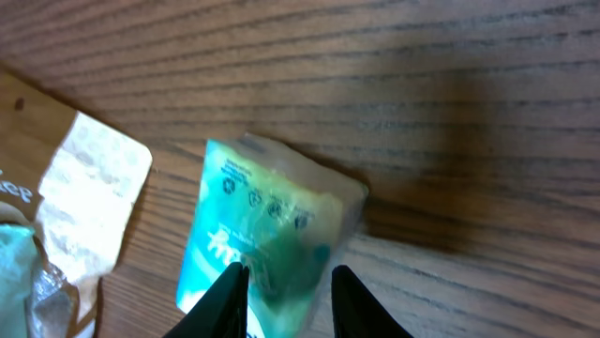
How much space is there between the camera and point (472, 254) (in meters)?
0.10

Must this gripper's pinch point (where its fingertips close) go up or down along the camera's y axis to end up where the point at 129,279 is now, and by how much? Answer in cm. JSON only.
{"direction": "down", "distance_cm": 2.9}

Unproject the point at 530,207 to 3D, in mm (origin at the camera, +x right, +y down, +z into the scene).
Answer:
(69, 12, 89)

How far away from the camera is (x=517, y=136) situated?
8.7 centimetres

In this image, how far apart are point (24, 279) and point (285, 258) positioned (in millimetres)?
150

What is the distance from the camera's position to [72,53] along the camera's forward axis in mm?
151

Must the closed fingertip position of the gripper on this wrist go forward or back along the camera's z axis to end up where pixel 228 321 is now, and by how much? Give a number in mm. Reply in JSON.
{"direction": "back", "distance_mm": 24}

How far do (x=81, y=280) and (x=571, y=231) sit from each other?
21.5 centimetres

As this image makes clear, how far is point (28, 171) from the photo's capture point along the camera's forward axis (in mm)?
146

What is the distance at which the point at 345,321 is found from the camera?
0.07 meters

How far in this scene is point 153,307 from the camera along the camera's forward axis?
16.9 cm

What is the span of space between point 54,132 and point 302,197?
0.14 m

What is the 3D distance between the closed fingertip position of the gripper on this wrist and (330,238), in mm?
18

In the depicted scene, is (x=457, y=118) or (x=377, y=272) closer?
(x=457, y=118)

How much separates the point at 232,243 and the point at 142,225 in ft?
0.28

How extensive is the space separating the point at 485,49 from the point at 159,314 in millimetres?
192

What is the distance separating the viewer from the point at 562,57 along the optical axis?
0.260ft

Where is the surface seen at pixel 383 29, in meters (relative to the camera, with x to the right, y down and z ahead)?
(0.027, -0.043, 0.094)

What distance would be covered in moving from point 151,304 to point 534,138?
0.628 feet

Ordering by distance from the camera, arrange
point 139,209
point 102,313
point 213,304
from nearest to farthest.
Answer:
point 213,304
point 139,209
point 102,313

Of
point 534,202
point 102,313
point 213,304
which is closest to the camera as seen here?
point 213,304

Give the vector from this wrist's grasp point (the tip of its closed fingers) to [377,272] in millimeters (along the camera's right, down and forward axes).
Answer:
(30, 4, 18)

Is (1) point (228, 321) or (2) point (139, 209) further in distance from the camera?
(2) point (139, 209)

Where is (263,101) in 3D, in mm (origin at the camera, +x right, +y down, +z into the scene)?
(-13, -25, 115)

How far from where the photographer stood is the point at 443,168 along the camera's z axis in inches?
3.78

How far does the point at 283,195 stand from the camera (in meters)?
0.09
